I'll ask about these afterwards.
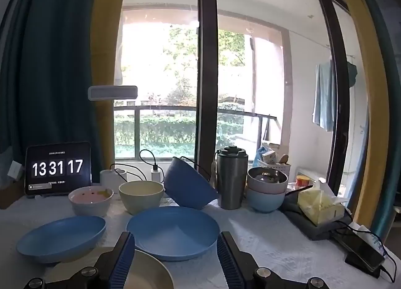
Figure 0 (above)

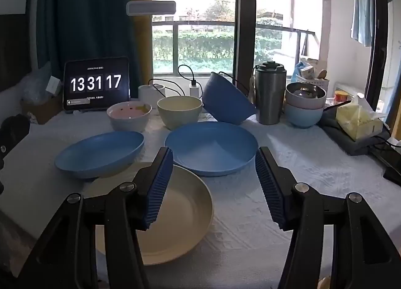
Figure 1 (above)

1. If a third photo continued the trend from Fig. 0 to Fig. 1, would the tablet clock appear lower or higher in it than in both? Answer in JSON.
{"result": "higher"}
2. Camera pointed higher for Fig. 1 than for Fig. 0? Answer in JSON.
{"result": "no"}
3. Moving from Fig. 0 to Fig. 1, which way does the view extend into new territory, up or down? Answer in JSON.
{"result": "down"}
